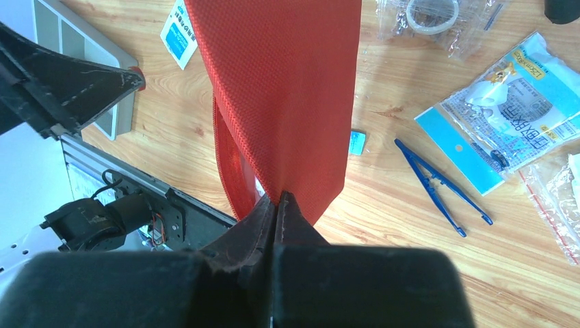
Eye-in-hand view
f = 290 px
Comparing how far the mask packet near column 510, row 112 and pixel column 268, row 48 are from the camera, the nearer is pixel column 268, row 48.
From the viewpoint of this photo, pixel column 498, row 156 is 222 mm away.
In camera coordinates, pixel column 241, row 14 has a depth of 98 mm.
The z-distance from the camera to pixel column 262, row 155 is 122 mm.
